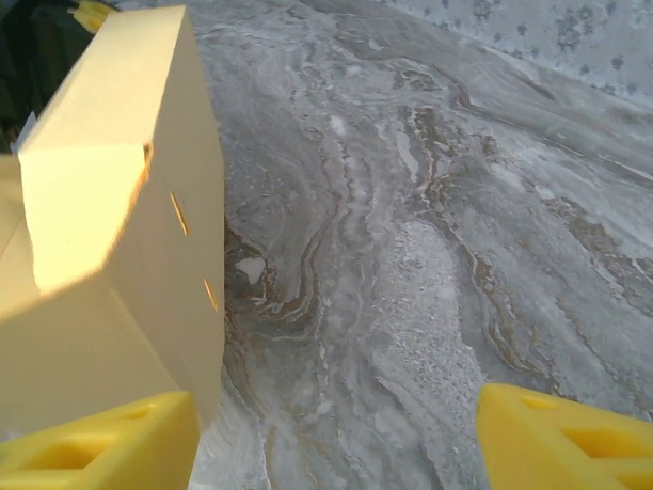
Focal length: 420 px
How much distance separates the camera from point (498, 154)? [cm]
36.1 cm.
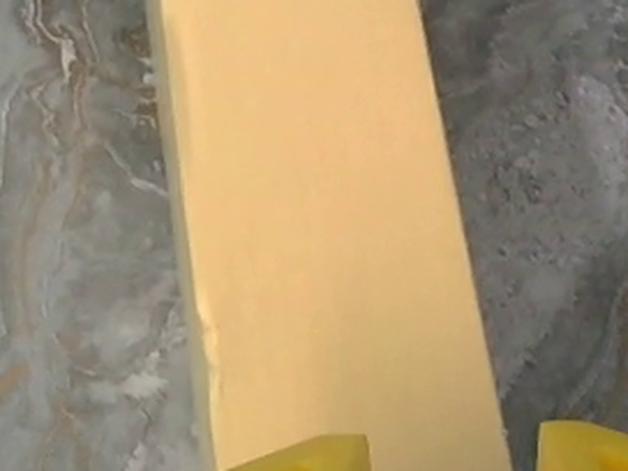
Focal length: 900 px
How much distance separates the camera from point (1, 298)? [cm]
22.6 cm.
